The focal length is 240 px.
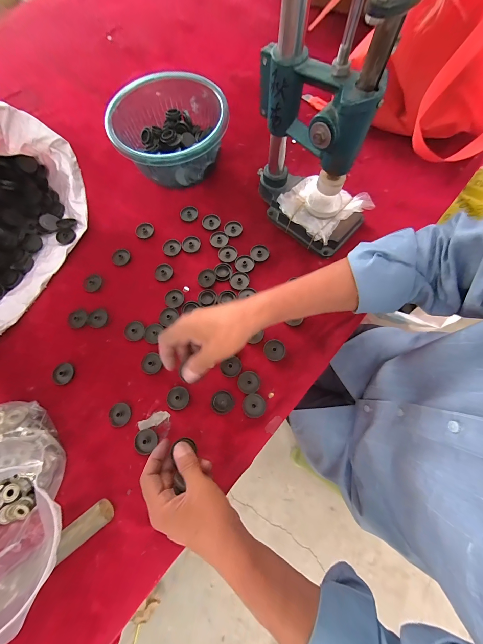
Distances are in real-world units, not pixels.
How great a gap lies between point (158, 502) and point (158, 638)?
3.634 feet

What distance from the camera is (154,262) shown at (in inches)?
17.39

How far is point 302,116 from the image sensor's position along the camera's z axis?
545 millimetres

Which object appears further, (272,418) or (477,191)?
(477,191)

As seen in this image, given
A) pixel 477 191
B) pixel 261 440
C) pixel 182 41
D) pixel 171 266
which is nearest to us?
pixel 261 440

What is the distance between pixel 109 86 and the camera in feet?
1.907

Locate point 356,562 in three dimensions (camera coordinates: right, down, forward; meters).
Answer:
(0.407, 0.855, 0.867)

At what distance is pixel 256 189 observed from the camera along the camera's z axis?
1.581ft

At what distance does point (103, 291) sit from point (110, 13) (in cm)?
84.8

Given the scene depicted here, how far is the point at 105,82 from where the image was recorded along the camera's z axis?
0.587m

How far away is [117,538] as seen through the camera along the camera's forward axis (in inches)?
12.62

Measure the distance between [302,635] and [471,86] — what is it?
733mm

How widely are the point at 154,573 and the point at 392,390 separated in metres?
0.407

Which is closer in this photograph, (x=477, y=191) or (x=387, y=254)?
(x=387, y=254)

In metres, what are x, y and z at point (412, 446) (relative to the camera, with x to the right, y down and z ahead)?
(0.201, 0.146, 0.288)

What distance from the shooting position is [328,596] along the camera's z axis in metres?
0.267

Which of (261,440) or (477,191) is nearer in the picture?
(261,440)

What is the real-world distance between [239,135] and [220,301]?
1.277 feet

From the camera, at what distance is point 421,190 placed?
472 millimetres

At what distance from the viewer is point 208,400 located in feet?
1.208

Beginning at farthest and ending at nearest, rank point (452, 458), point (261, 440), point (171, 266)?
point (171, 266) → point (261, 440) → point (452, 458)

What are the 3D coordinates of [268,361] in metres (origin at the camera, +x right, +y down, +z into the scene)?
(0.041, 0.061, 0.380)

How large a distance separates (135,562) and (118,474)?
10.5 centimetres
